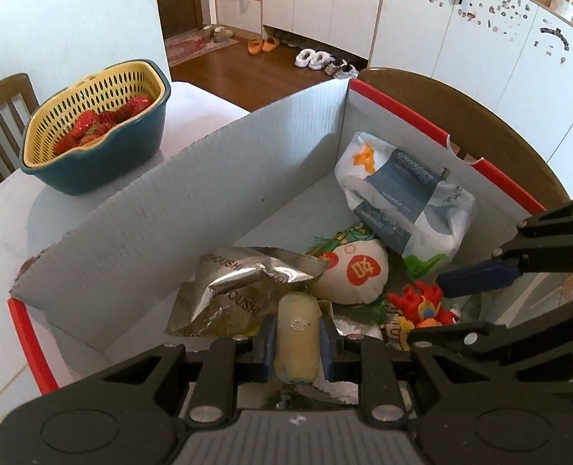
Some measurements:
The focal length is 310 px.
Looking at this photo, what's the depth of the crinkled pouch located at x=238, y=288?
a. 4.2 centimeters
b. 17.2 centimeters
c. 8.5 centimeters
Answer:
b. 17.2 centimeters
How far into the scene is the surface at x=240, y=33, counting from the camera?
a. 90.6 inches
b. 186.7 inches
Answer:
a. 90.6 inches
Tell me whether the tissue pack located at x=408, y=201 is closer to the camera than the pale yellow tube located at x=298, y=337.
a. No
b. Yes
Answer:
a. No
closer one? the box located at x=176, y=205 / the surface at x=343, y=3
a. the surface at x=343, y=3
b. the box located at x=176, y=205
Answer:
b. the box located at x=176, y=205
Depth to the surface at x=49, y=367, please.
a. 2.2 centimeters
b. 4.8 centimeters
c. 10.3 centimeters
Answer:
c. 10.3 centimeters
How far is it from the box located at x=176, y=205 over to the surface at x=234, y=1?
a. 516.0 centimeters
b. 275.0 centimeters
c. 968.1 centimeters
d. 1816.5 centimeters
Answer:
b. 275.0 centimeters
